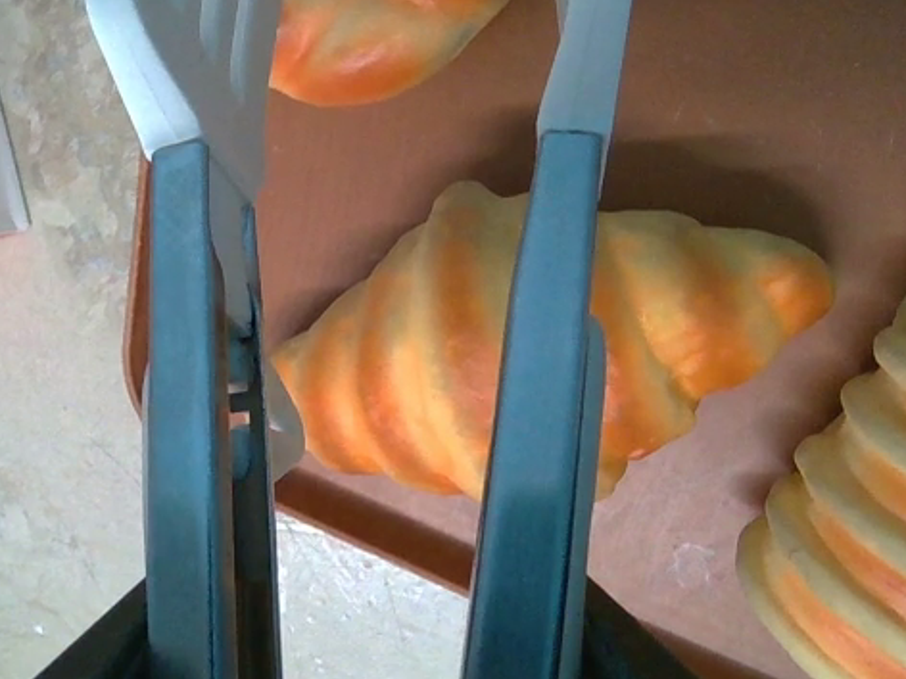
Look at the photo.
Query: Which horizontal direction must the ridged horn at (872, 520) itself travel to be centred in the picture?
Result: Left.
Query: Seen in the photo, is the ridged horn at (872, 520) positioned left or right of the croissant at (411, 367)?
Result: Right.
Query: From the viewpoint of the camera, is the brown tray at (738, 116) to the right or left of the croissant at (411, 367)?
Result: Right.
